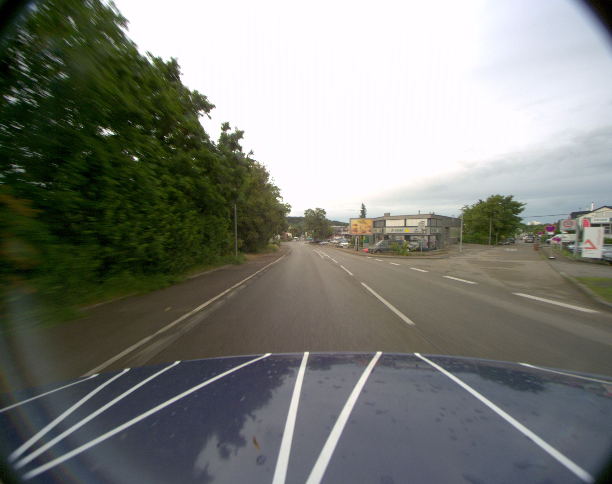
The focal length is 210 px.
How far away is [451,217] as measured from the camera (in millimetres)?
39757

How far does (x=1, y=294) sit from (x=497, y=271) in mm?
16269

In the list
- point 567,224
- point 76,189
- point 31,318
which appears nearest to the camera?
point 31,318

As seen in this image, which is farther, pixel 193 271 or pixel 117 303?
pixel 193 271

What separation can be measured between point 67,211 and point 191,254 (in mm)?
4681

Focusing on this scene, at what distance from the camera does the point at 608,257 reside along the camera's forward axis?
16574mm

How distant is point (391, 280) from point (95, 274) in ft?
31.3

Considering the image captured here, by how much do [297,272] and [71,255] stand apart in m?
8.59

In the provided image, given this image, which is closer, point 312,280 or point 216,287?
point 216,287

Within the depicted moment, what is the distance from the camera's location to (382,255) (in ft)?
64.1

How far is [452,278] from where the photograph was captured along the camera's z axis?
850cm

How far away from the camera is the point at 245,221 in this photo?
20598 mm

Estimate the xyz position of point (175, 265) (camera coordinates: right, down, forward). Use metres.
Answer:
(-5.02, 0.82, 8.19)

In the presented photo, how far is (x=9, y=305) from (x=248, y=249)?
1995cm

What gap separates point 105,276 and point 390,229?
40.5 meters

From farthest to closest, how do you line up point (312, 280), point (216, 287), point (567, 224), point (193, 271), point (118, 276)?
point (567, 224) > point (193, 271) > point (312, 280) > point (216, 287) > point (118, 276)

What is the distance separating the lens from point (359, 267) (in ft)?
42.0

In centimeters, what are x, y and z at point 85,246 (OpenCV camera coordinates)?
(-547, 5, 529)

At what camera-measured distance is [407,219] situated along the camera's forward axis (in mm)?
38117

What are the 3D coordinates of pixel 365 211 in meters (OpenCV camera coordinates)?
(15.50, -8.85, 57.38)

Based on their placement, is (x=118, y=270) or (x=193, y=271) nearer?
(x=118, y=270)

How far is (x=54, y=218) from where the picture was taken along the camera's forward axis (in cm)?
465

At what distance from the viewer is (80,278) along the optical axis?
4.66 m
